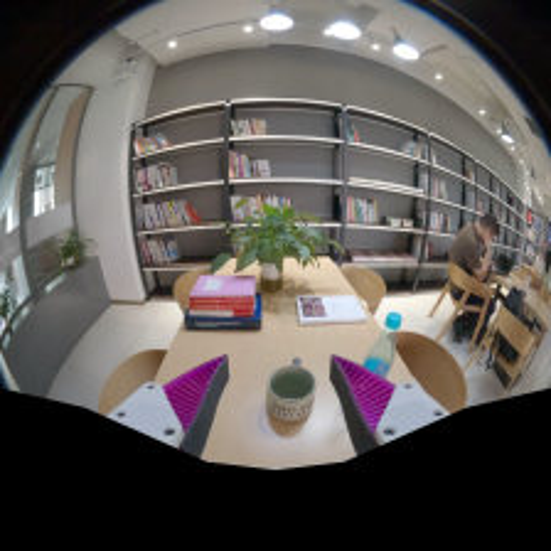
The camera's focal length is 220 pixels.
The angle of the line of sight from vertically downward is 66°.
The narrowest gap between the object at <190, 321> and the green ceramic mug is 25.2 centimeters.
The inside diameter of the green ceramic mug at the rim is 9.0 centimeters.
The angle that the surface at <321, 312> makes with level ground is 2°.
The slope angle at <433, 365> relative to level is 76°.
